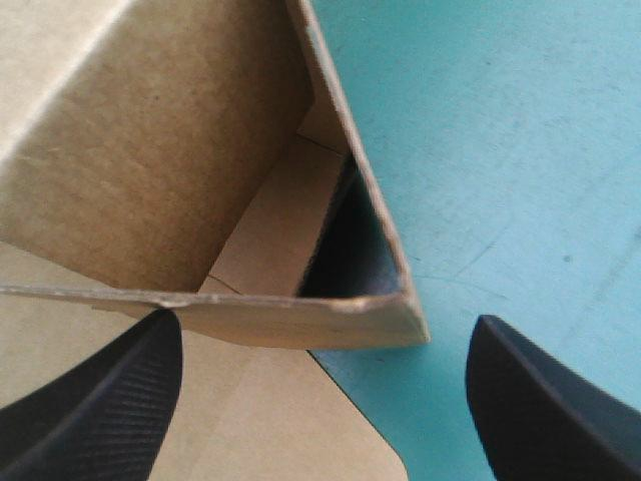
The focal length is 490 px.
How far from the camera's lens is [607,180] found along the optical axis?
257 millimetres

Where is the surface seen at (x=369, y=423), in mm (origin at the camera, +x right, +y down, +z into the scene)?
(25, 102, 247)

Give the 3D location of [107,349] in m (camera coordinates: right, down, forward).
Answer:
(-0.041, 0.026, 0.098)

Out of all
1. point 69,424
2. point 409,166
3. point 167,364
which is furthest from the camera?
point 409,166

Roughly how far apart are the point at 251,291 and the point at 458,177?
0.130m

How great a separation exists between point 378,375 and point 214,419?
8.9cm

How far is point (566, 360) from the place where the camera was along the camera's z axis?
0.783 feet

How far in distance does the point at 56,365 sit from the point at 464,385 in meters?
0.227

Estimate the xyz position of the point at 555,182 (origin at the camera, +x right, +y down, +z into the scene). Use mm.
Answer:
(124, -18, 262)

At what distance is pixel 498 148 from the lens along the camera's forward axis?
272mm

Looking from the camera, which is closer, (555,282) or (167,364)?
(167,364)

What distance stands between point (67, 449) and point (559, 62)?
0.294 metres

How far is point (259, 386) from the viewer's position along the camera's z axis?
26.2 cm

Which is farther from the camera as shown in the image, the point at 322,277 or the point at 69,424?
the point at 322,277

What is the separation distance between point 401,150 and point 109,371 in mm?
222

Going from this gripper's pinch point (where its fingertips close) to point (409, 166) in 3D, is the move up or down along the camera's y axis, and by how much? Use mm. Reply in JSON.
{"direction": "up", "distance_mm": 61}

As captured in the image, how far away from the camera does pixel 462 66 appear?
290 millimetres

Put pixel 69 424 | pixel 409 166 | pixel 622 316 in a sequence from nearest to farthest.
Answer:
pixel 69 424 < pixel 622 316 < pixel 409 166

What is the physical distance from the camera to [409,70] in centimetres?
29.5

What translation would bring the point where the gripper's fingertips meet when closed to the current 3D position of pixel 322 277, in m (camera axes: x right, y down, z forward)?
(0.000, 0.001, 0.149)

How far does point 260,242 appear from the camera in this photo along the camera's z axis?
0.930 ft

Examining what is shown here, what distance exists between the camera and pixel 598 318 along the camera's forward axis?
241mm

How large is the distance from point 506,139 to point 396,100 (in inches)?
2.59

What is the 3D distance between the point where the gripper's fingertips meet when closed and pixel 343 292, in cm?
14.5

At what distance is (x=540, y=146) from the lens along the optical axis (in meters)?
0.268

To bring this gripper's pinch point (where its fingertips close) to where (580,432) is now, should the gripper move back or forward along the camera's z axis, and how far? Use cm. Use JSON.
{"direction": "back", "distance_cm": 4.9}

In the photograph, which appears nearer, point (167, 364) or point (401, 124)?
point (167, 364)
